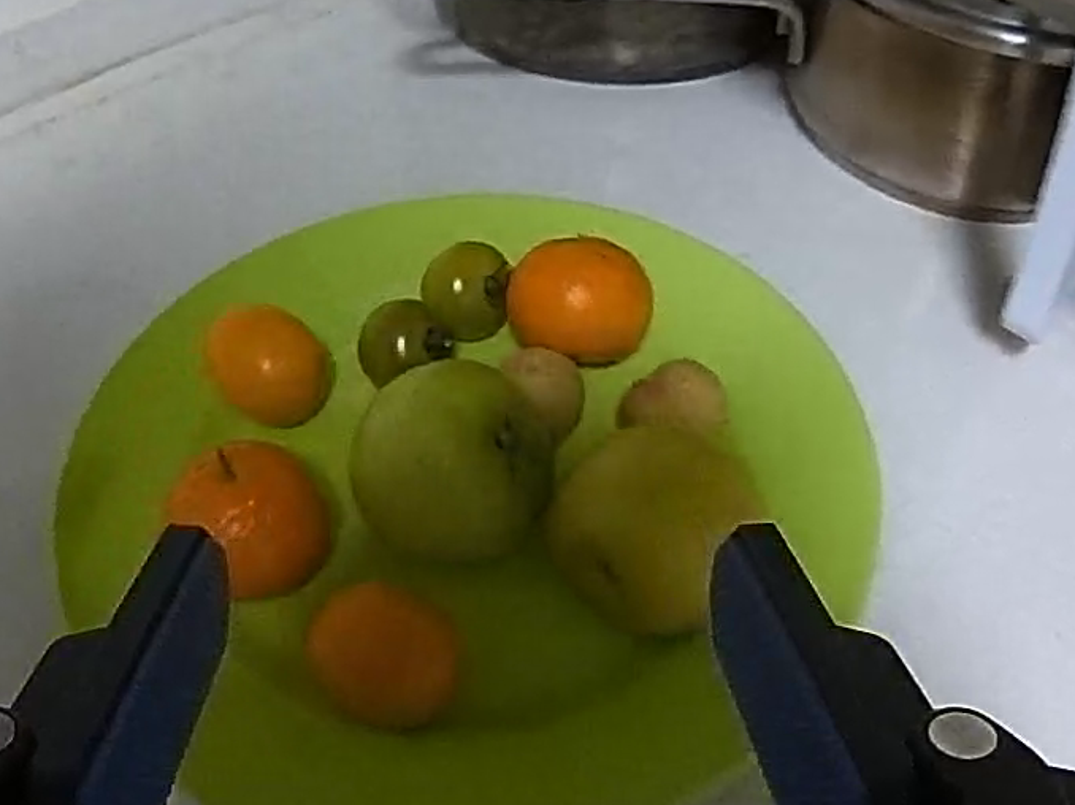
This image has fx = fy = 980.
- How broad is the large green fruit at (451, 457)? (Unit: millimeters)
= 48
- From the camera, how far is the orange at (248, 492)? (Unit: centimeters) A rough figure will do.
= 22
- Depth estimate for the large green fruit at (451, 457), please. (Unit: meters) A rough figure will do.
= 0.22
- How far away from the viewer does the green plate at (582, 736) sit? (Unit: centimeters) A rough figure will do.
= 20
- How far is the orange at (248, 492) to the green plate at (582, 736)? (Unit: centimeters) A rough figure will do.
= 10
